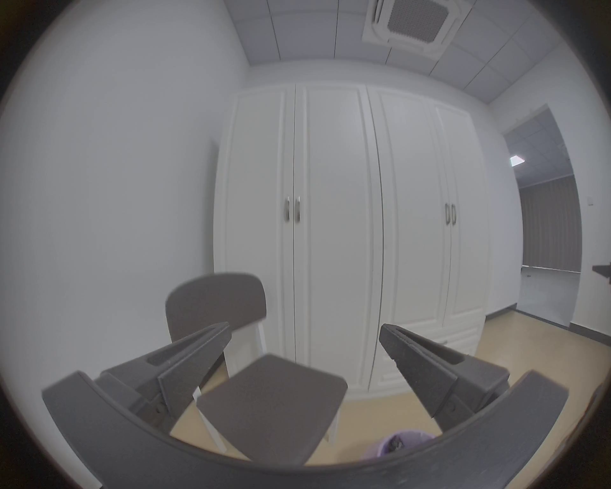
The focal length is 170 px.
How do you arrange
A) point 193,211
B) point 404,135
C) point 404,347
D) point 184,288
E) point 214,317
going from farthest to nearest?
point 193,211 > point 404,135 > point 214,317 > point 184,288 > point 404,347

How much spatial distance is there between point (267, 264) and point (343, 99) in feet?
3.023

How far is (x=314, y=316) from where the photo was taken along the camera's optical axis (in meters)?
0.710

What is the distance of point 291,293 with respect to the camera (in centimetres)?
71.3

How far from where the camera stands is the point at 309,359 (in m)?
0.715

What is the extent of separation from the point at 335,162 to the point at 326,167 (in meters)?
0.049

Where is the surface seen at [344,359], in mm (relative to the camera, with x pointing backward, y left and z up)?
(-704, -195, -573)

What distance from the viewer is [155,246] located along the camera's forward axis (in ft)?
1.906

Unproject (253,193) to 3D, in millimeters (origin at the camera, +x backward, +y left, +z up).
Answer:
(-715, 233, 234)

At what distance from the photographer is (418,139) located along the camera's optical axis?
661 mm

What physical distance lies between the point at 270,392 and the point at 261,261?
1.675 ft

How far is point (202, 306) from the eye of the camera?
1.401 feet

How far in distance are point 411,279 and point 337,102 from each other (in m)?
0.959

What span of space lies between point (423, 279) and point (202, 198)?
132.1cm

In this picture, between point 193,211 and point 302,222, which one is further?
point 193,211

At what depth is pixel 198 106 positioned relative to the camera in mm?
731

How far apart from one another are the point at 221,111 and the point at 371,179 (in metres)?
1.244

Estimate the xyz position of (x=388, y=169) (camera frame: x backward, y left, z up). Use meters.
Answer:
(-0.678, -0.389, 0.352)

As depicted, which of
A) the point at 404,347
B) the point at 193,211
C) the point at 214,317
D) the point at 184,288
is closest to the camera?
the point at 404,347

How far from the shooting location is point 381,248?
0.688 metres

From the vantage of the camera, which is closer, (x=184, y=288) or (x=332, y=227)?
(x=184, y=288)

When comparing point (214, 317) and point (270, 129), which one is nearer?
point (214, 317)

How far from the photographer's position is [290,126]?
0.697 meters
